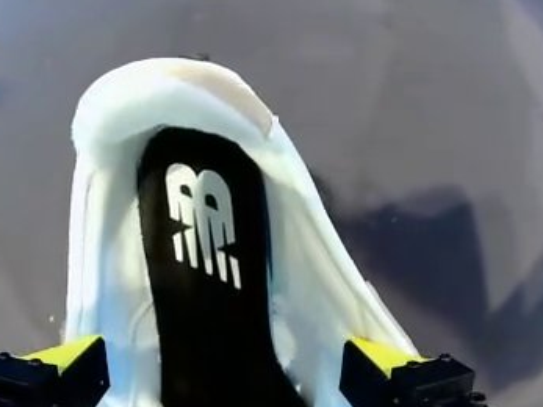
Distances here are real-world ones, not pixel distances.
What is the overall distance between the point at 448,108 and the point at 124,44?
0.743 ft

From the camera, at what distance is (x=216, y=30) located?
0.197 meters

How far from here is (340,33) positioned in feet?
0.651

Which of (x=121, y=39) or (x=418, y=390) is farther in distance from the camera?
(x=121, y=39)

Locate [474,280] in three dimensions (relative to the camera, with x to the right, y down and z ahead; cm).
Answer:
(14.2, 5.0, 19.3)

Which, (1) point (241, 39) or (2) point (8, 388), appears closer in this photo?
(2) point (8, 388)

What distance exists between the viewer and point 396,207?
194 millimetres

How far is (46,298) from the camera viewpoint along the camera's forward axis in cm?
18.5

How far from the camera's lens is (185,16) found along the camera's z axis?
0.646ft

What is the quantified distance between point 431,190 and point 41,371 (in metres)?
0.214

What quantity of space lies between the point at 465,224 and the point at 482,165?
1.74 inches

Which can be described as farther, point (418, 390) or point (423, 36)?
point (423, 36)

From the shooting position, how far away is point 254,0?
0.651ft

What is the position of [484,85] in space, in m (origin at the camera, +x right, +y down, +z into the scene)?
(0.163, -0.088, 0.200)

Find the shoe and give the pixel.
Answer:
(118, 304)

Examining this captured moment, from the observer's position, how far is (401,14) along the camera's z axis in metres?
0.201

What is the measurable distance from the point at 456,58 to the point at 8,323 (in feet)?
1.291

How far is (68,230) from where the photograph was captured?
0.617 ft
